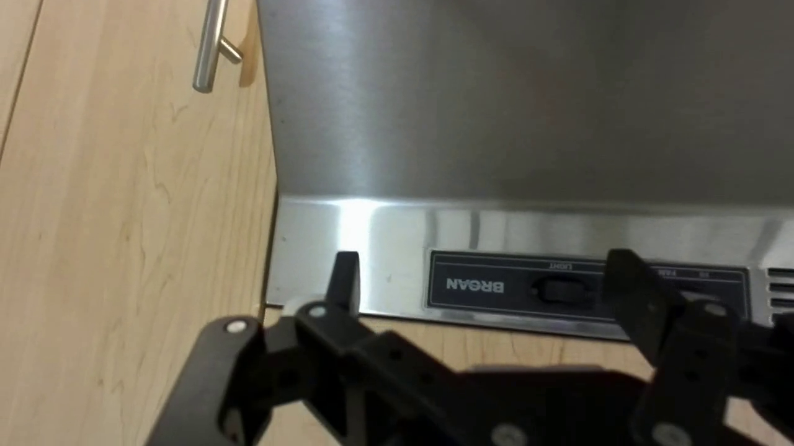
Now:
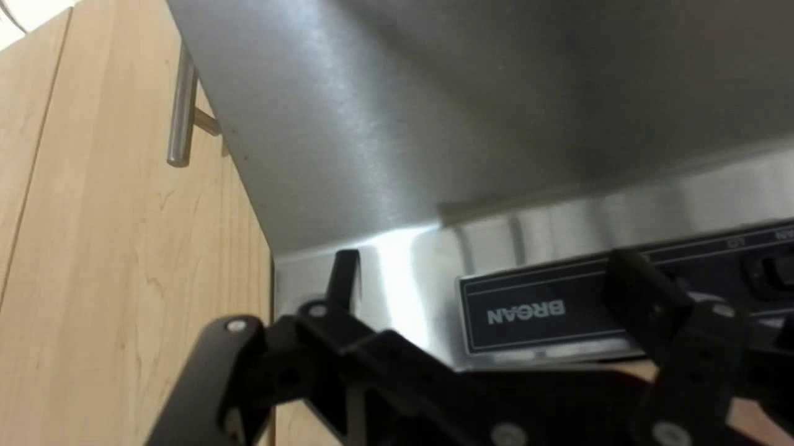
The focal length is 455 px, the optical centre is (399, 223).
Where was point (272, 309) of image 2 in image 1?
[271, 236]
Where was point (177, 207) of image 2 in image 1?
[189, 122]
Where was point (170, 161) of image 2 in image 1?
[195, 86]
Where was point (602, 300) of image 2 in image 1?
[531, 290]
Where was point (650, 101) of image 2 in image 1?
[604, 159]
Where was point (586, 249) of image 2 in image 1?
[530, 250]
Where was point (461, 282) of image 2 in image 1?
[432, 252]
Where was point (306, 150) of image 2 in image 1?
[335, 128]
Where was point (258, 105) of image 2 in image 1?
[307, 89]
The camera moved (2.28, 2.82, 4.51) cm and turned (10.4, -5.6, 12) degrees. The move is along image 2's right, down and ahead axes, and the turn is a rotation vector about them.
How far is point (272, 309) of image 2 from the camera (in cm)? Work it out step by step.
Same point in image 1: (271, 236)
Lens distortion: small
Without the rotation = (271, 236) rotated by (-10.4, 5.6, -12) degrees = (329, 340)
Shift in x = 329 − 272 = 57 px
Pixels from centre = 329 − 399 = -70 px
Depth = (focal length × move right − pixels from centre × move ahead) / shift = (455 × 2.28 − (-70) × 4.51) / 57 = (1037.4 − (-315.7)) / 57 = 1353.1 / 57 = 23.7 cm
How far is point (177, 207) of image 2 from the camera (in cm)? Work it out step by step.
Same point in image 1: (189, 122)
Lens distortion: small
Without the rotation = (189, 122) rotated by (-10.4, 5.6, -12) degrees = (236, 247)
Shift in x = 236 − 177 = 59 px
Pixels from centre = 236 − 399 = -163 px
Depth = (focal length × move right − pixels from centre × move ahead) / shift = (455 × 2.28 − (-163) × 4.51) / 59 = (1037.4 − (-735.13)) / 59 = 1772.53 / 59 = 30.0 cm
